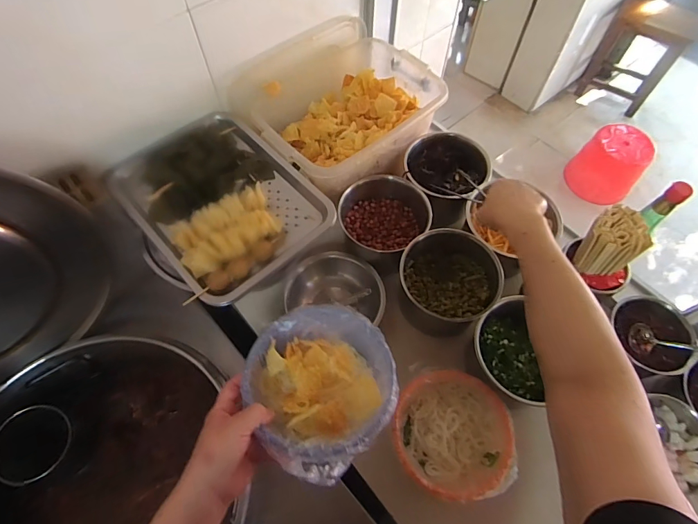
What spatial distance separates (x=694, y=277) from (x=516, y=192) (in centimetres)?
206.6

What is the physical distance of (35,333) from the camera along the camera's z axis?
68.6 cm

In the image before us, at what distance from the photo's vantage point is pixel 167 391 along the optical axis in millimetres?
821

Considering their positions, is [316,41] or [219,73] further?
[316,41]

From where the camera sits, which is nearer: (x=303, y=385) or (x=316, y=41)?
(x=303, y=385)

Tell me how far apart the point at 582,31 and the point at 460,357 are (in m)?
2.104

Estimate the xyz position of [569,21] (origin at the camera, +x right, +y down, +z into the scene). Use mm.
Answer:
(964, -1052, 1732)

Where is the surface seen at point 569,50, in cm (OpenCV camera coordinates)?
(116.7, -111.9, 209.5)

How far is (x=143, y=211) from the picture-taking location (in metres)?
0.651

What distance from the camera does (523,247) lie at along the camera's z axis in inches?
20.24

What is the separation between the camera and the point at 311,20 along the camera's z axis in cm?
77.5

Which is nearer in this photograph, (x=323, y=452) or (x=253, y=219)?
(x=323, y=452)

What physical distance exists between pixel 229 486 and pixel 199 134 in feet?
1.794

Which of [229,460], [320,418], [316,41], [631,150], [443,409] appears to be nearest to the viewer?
[229,460]

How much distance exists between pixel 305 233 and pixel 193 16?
37.6 cm

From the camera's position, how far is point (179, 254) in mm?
617

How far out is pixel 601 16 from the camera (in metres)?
2.007

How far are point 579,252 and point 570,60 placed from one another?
77.76 inches

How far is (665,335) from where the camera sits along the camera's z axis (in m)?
0.701

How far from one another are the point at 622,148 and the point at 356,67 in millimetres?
1642

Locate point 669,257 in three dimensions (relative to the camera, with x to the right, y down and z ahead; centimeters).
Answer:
(159.4, -2.2, 197.1)

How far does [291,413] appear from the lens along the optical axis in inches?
18.81

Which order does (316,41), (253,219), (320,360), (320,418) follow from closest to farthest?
1. (320,418)
2. (320,360)
3. (253,219)
4. (316,41)
